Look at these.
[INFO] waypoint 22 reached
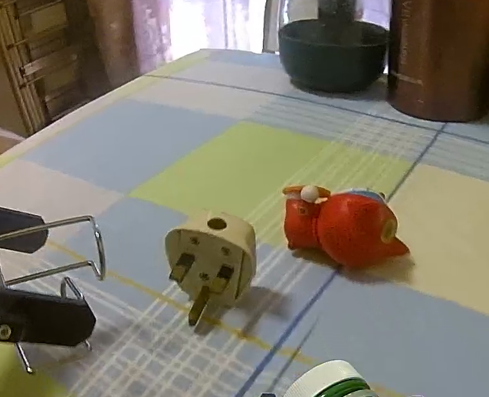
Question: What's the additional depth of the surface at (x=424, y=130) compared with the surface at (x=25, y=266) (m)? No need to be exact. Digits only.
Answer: 0.1

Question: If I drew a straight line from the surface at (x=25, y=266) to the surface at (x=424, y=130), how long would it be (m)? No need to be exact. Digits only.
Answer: 0.4

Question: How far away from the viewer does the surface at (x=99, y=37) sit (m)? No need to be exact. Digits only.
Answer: 2.1

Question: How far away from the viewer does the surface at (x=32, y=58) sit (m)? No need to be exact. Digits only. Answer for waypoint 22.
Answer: 2.0

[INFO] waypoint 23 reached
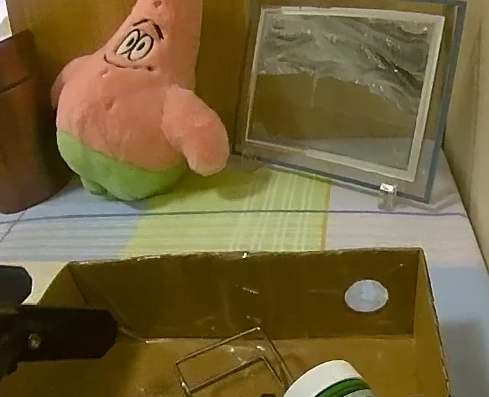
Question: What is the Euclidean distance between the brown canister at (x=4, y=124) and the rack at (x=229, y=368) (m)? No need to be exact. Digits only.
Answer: 0.4

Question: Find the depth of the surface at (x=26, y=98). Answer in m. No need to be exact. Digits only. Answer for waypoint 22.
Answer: 1.9

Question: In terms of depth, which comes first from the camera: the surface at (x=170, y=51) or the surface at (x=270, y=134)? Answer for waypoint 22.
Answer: surface at (x=270, y=134)

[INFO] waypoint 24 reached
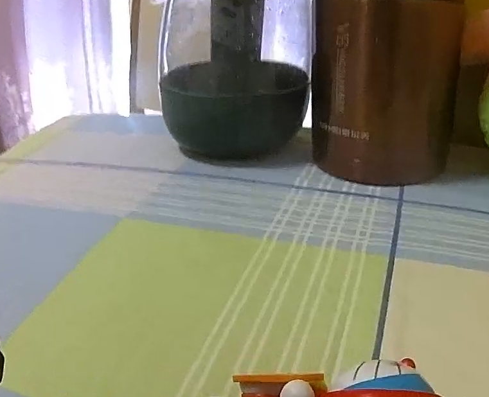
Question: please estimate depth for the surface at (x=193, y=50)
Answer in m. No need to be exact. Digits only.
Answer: 0.4

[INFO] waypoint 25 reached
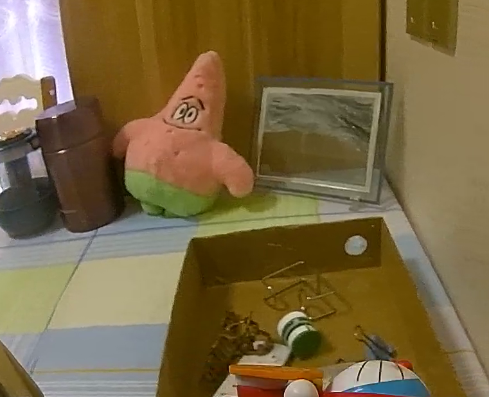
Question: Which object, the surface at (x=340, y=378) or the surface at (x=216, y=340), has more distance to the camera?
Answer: surface at (x=216, y=340)

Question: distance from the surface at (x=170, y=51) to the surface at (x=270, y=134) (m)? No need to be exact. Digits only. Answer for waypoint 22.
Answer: 1.5

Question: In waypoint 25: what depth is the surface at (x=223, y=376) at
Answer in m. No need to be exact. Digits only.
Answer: 0.4

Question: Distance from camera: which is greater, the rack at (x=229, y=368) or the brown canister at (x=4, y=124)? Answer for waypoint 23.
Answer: brown canister

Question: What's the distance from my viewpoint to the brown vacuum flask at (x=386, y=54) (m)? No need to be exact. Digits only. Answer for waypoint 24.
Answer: 0.3

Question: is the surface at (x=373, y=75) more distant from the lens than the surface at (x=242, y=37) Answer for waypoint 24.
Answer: Nope

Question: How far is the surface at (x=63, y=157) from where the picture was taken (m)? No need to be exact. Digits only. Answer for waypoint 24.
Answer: 0.4

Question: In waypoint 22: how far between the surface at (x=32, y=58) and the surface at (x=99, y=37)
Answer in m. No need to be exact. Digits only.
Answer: 0.3

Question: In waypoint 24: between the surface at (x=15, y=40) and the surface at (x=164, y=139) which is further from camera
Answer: surface at (x=15, y=40)

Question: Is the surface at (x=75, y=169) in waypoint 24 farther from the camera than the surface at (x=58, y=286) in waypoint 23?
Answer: Yep

